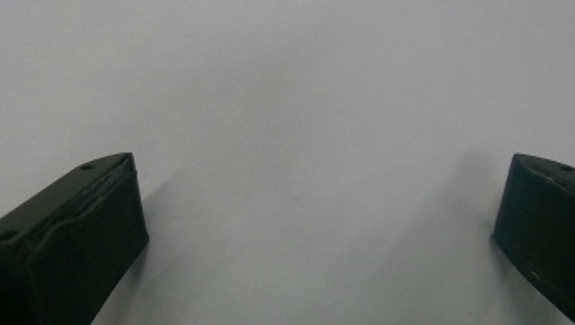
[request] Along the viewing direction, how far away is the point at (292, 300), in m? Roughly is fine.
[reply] ~0.09 m
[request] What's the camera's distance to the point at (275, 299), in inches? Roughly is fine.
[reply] ~3 in
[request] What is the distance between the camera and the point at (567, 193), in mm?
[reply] ~65 mm
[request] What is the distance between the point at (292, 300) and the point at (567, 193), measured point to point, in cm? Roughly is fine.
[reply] ~6 cm
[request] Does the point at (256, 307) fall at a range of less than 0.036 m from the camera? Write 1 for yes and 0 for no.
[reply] 0
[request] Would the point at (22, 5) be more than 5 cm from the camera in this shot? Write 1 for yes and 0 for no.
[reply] 1
